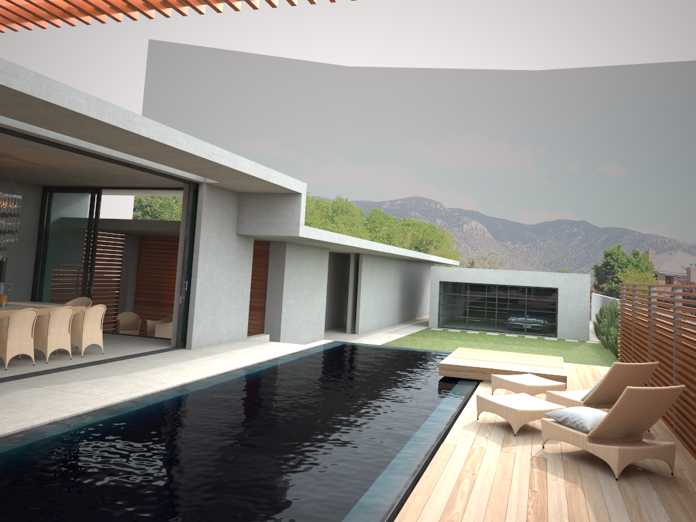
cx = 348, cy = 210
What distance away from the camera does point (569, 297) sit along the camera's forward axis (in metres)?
25.6

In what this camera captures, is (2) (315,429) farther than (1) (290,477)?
Yes

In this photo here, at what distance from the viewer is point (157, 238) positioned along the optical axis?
1739 centimetres

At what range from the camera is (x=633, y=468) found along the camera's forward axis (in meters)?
5.61

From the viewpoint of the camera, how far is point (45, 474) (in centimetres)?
464

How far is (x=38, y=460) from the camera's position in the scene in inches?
195

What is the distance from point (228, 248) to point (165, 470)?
8165mm

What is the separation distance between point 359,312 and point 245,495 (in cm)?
1786

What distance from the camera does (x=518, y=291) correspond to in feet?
86.7

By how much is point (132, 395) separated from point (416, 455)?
377 cm

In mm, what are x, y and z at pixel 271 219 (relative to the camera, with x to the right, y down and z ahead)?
(-1650, 201, 12964)

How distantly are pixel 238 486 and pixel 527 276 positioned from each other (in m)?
23.3

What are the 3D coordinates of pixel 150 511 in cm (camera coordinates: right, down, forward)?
(-134, 205, 409)

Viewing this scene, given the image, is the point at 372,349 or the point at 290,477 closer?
the point at 290,477

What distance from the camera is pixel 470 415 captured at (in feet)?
24.3

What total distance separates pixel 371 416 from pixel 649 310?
485cm

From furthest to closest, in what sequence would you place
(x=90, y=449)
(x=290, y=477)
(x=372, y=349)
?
(x=372, y=349)
(x=90, y=449)
(x=290, y=477)

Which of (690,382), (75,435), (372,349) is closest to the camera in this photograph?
(75,435)

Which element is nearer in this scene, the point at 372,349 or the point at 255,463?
the point at 255,463

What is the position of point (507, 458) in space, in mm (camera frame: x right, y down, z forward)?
(1518, 2360, 5720)

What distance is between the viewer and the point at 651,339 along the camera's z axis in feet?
28.3

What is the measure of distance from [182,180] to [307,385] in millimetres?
4906

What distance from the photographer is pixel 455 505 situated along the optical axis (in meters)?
4.48
